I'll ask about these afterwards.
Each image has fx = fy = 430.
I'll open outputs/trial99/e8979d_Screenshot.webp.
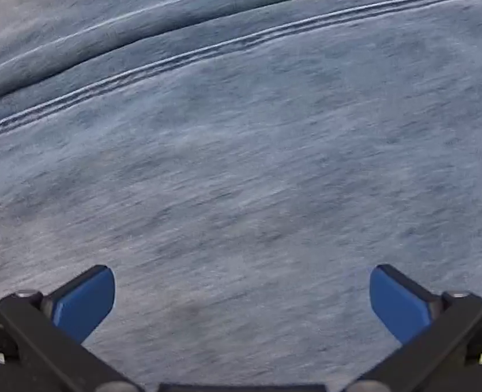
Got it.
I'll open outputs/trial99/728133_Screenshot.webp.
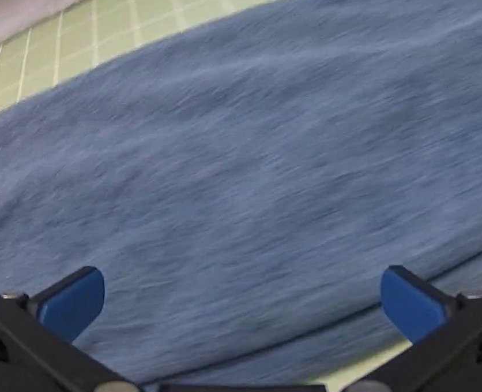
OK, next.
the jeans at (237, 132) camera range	254 millimetres
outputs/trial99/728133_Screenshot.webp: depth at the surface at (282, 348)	191 millimetres
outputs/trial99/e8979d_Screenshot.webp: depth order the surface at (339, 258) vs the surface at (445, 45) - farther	the surface at (445, 45)
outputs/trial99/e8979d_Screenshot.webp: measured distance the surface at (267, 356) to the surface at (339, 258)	54 millimetres
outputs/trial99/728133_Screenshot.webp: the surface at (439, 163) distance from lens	215 millimetres
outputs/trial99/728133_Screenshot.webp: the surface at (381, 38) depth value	266 millimetres
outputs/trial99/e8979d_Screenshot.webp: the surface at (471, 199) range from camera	194 millimetres
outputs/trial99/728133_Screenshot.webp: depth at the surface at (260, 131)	251 millimetres
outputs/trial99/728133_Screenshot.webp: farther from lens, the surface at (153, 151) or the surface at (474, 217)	the surface at (153, 151)
